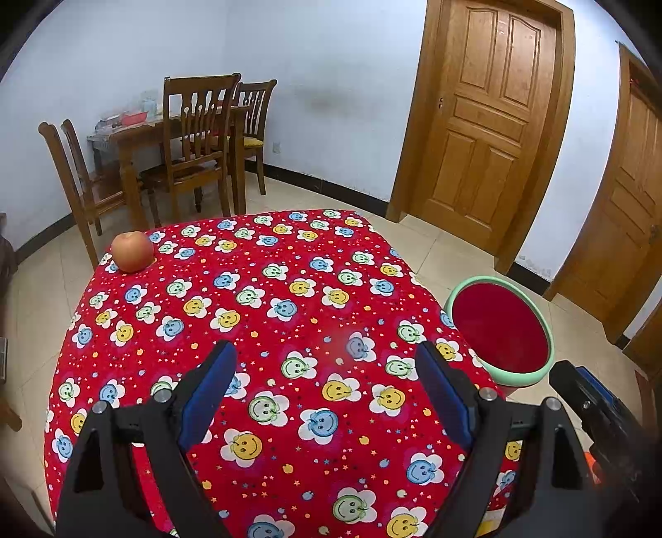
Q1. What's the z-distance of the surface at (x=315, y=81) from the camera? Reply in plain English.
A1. From the viewpoint of this photo, the surface at (x=315, y=81) is 152.6 cm away.

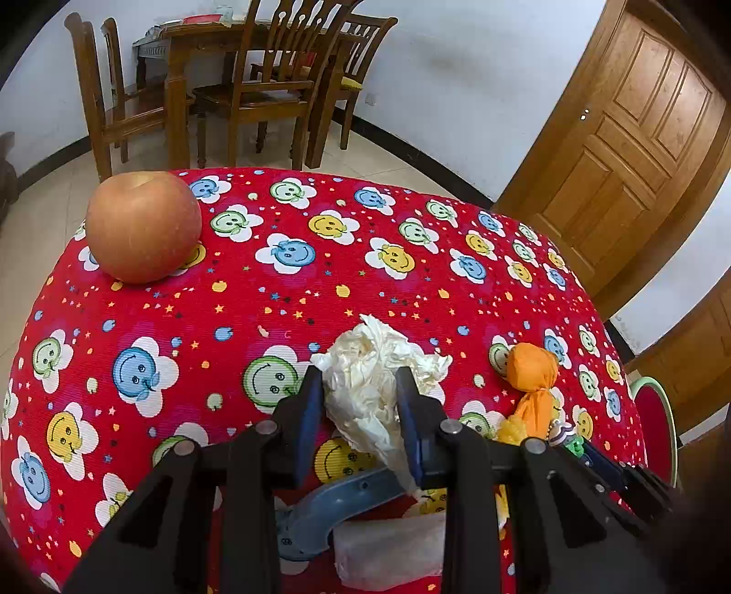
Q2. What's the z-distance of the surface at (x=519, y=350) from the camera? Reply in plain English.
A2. From the viewpoint of this photo, the surface at (x=519, y=350) is 14.8 cm away.

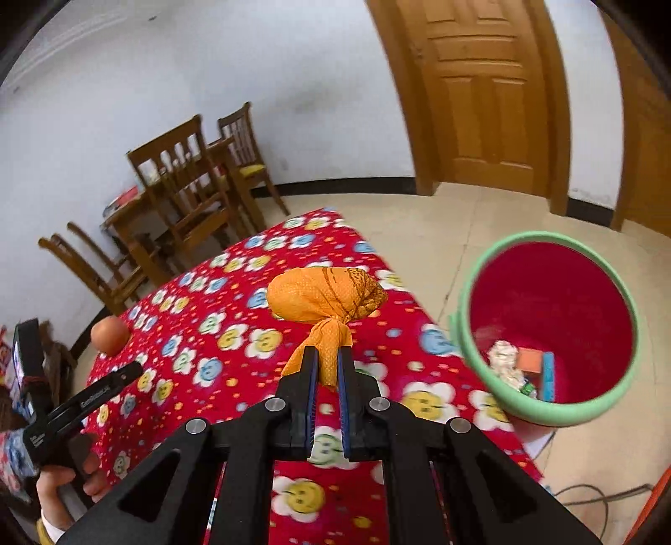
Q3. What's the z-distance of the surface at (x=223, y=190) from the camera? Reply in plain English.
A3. From the viewpoint of this photo, the surface at (x=223, y=190) is 122.0 cm away.

